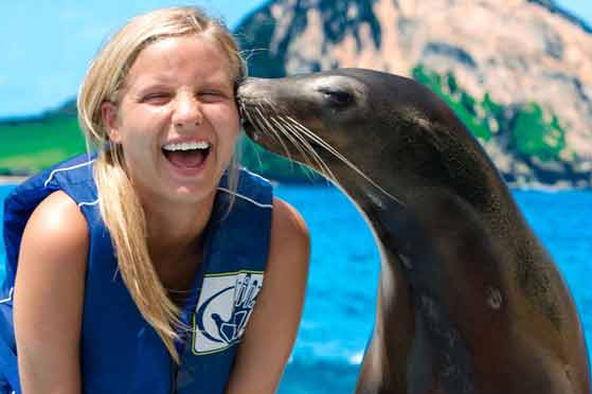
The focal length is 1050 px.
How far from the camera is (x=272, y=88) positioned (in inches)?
90.0

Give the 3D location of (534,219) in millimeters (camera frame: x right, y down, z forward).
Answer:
(8809, 842, 38808)

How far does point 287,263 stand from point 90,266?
47 cm

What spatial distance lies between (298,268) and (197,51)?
0.57m

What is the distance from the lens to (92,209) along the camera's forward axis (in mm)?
2225

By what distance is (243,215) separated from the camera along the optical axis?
2381 mm

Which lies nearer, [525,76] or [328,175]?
[328,175]

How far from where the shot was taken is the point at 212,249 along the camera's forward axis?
7.68ft

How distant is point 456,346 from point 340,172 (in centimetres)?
45

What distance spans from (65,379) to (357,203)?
742 millimetres

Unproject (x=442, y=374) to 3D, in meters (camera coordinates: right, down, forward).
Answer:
(0.31, 0.38, 2.23)

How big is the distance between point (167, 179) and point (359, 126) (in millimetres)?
423

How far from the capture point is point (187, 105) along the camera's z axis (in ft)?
7.10

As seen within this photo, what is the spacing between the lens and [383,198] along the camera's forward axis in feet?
7.41

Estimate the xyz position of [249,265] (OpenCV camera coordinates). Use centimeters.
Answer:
(-11, 15, 237)

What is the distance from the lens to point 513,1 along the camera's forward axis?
4669cm

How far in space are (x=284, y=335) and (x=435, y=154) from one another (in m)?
0.57

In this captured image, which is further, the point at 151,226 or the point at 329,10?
the point at 329,10

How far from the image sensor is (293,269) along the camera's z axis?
96.6 inches

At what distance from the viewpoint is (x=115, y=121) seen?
2289 mm

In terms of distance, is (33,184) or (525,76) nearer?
(33,184)
